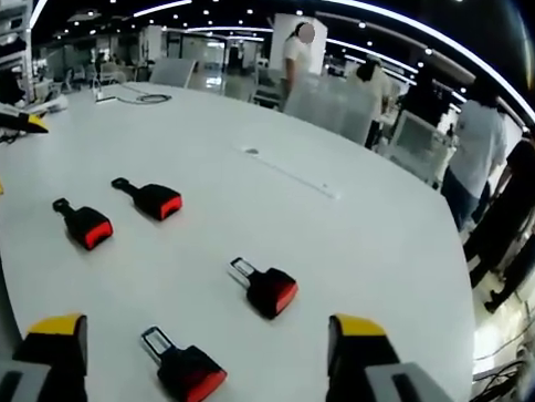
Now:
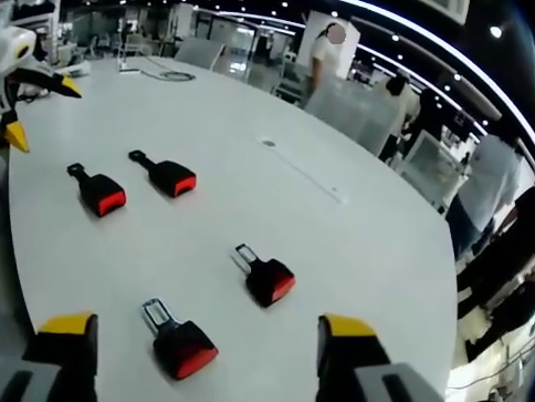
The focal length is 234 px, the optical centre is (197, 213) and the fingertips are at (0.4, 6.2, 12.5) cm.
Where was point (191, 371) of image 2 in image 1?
[201, 398]
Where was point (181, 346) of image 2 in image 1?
[187, 372]
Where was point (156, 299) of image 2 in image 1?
[155, 327]
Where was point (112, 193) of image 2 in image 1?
[98, 224]
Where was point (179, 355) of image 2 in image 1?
[186, 382]
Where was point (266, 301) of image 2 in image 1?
[271, 313]
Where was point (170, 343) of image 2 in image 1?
[175, 371]
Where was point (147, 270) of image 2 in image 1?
[142, 299]
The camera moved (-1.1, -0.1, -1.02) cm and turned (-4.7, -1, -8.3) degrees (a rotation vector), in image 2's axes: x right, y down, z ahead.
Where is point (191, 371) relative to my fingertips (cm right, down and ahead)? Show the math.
Same point in image 1: (201, 398)
Lens distortion: too large to triangulate
Depth ≈ 18.0 cm
Right of the camera ≈ -0.5 cm
Down from the camera ≈ 14.5 cm
Offset = (right, down, depth) - fingertips = (-0.5, 14.5, 18.0) - (0.4, 6.2, 12.5) = (-0.9, 8.3, 5.5) cm
Between the fingers? no
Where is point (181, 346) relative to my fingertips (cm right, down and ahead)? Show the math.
Same point in image 1: (187, 372)
Lens distortion: too large to triangulate
Depth ≈ 18.6 cm
Right of the camera ≈ -1.4 cm
Down from the camera ≈ 11.9 cm
Offset = (right, down, depth) - fingertips = (-1.4, 11.9, 18.6) - (0.4, 6.2, 12.5) = (-1.8, 5.7, 6.1) cm
Between the fingers? no
